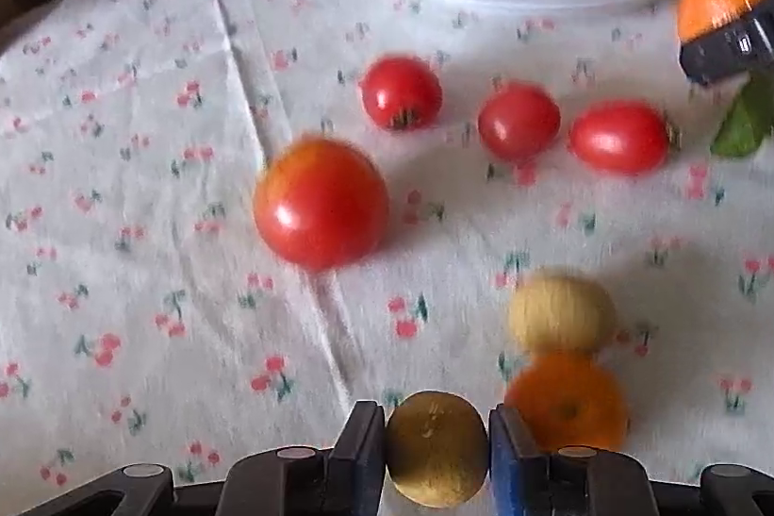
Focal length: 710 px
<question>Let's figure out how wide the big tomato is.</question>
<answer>4.1 centimeters</answer>
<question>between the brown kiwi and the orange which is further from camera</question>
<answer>the orange</answer>
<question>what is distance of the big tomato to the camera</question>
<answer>20.7 centimeters</answer>
